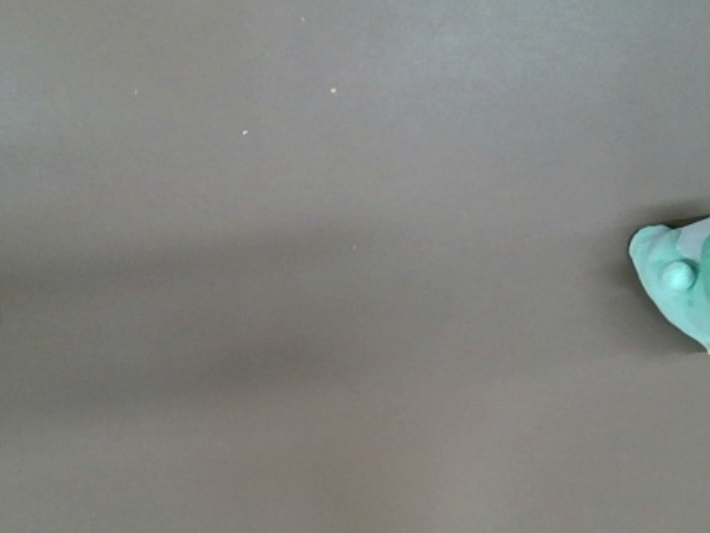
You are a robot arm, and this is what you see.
Operator: Depth to the point at 181,365, please. Measure in centimeters. Leave out the unit.
Robot: 62.0
Operator: Depth to the point at 606,289, please. Measure in centimeters. Leave out the unit.
Robot: 59.1
Operator: Depth to the point at 613,242, please. Measure in centimeters. Leave out the unit.
Robot: 58.3
Operator: Depth to the point at 93,230, please. Measure in centimeters. Leave out the unit.
Robot: 59.5
Operator: Depth to the point at 132,532, please. Measure in centimeters. Leave out the unit.
Robot: 66.2
Operator: Depth to the point at 80,56, please. Measure in centimeters. Leave out the unit.
Robot: 56.4
